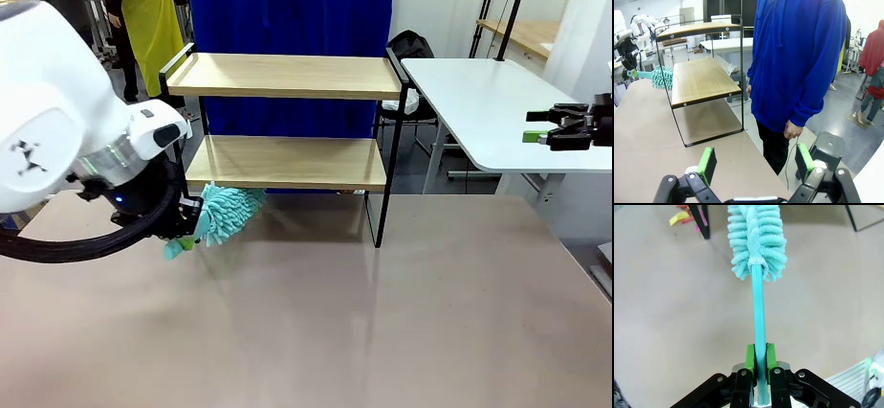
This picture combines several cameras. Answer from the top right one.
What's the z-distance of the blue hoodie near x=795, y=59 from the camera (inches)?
20.0 inches.
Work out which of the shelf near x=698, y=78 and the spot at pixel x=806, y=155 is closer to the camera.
The spot at pixel x=806, y=155.
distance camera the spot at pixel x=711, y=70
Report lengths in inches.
22.0 inches.
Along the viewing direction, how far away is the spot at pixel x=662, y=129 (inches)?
20.1 inches.
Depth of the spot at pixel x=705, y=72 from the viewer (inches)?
21.6 inches.
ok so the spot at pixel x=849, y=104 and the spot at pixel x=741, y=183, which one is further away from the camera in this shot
The spot at pixel x=849, y=104.
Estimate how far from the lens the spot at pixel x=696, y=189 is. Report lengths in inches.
3.3 inches.
